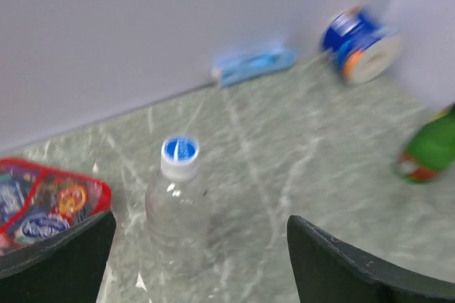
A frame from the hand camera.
### If the blue-and-white cap at (180, 150) were shoved sideways into the red snack packet at (25, 202), which side of the blue-and-white cap at (180, 150) would take the hit, left or right, as the camera sees it?
Options: left | right
left

### Which of the gripper's sides, right or left, faces the green bottle at (437, 144) from the wrist camera's view?
Options: left | right
right

### If someone looked at this image through the back of the sheet, on which side of the green bottle at (437, 144) would they see the blue-and-white cap at (180, 150), right or left?
Options: right | left
right

### Which of the green bottle at (437, 144) or the red snack packet at (25, 202) sits with a smaller gap to the image's lower border?
Options: the red snack packet | the green bottle
the red snack packet

### If a point cloud filter discards everything nearer than a cutoff distance, which of the green bottle at (437, 144) or the blue-and-white cap at (180, 150) could survive while the other is cut?
Options: the green bottle | the blue-and-white cap
the green bottle

### Judging sizes from this photo as if everything were the same distance away, would you overestimate or underestimate the size of the red snack packet at (25, 202) relative to the blue-and-white cap at (180, 150)?
Options: underestimate | overestimate
underestimate

